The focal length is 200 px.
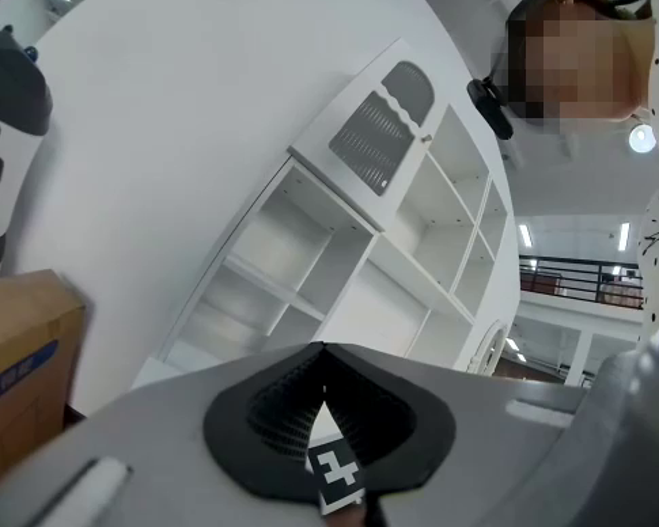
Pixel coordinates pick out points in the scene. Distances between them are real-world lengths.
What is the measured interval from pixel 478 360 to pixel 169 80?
2400 millimetres

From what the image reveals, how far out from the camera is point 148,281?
1.563 ft

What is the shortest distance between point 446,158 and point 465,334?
31.90 inches

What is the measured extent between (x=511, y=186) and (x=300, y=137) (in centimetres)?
595.2

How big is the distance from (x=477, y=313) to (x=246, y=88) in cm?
125.0

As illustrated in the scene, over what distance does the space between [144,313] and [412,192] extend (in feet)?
3.350

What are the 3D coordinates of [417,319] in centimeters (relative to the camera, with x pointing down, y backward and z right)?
(29.0, -98.4, 44.5)

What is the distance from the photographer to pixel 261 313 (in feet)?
2.039

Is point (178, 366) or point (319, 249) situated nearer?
point (178, 366)

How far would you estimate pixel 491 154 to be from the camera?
4.044 feet

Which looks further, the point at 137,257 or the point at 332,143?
the point at 137,257

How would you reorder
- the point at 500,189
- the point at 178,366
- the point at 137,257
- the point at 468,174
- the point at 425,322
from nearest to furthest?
the point at 178,366, the point at 137,257, the point at 468,174, the point at 425,322, the point at 500,189

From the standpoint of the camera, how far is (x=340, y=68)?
24.03 inches

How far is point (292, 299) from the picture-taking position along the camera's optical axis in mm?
423

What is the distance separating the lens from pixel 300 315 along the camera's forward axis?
546 mm

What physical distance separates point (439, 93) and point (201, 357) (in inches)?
42.52

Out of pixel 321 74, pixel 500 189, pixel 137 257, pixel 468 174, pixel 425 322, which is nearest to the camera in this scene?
pixel 137 257

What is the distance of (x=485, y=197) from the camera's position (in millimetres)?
732

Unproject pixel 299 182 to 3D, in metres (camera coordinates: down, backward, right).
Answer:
(-0.186, -0.444, -0.069)

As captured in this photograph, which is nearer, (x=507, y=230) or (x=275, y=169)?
(x=275, y=169)

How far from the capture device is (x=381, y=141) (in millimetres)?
449

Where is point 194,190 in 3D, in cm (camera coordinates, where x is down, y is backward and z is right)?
(-20.2, -49.7, -38.5)

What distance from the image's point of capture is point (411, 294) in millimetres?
916
